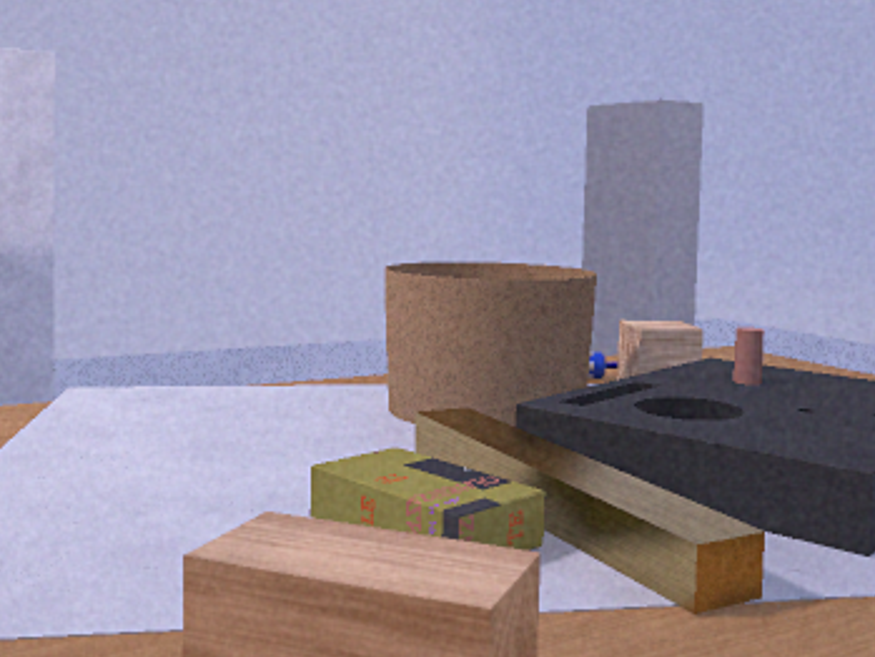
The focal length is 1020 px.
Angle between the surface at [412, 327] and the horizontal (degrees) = 87
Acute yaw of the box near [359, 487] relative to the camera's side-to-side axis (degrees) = 47
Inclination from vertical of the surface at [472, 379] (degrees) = 3
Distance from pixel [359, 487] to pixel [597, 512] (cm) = 9.6
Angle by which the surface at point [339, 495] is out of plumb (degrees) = 0
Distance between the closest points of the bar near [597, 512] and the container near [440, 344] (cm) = 4.2
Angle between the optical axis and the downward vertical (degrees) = 82
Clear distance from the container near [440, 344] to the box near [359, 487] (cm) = 12.8
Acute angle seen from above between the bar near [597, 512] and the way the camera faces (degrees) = 27
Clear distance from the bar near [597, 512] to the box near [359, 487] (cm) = 1.1
